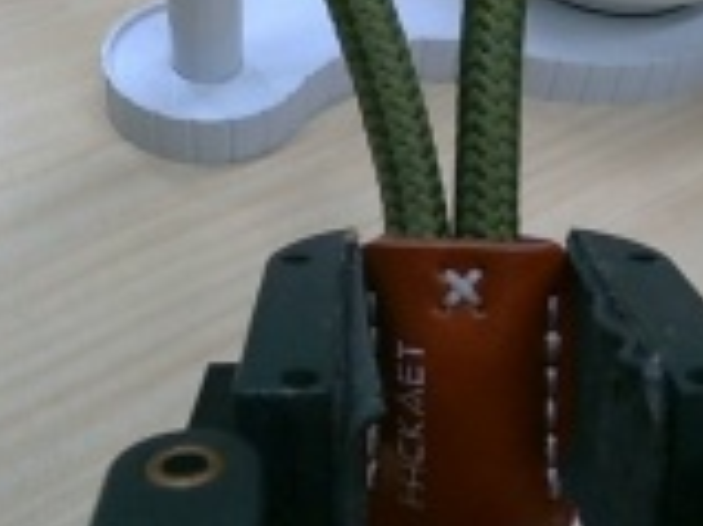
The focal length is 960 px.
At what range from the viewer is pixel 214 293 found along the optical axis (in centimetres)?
23.6

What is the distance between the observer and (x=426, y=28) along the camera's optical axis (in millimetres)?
290

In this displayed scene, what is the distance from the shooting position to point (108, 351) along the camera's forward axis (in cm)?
22.1

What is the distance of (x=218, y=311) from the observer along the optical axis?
0.761ft

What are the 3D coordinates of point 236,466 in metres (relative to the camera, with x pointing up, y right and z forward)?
(-0.014, -0.008, 0.068)

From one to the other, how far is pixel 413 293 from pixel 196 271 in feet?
0.520

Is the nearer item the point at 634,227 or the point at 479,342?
the point at 479,342

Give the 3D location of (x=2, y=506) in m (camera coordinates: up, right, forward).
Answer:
(-0.049, -0.070, 0.196)

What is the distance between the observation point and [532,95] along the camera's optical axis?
0.296 meters

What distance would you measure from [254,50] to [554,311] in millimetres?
205

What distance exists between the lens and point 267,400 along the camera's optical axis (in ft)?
0.232

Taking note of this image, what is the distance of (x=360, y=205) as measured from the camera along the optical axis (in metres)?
0.259

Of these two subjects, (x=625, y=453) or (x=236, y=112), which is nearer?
(x=625, y=453)

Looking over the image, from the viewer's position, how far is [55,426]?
208 mm

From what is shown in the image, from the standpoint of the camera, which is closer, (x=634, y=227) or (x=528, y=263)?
(x=528, y=263)

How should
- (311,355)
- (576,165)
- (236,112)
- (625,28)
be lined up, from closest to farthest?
(311,355), (236,112), (576,165), (625,28)

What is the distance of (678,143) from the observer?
289mm

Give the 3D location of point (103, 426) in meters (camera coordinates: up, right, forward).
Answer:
(-0.035, -0.053, 0.209)

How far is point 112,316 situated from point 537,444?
0.158 m

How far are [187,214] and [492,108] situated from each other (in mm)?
170

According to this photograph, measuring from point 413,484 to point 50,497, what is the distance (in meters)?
0.132

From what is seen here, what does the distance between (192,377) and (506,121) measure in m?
0.144

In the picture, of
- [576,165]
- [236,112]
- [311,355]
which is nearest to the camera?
[311,355]
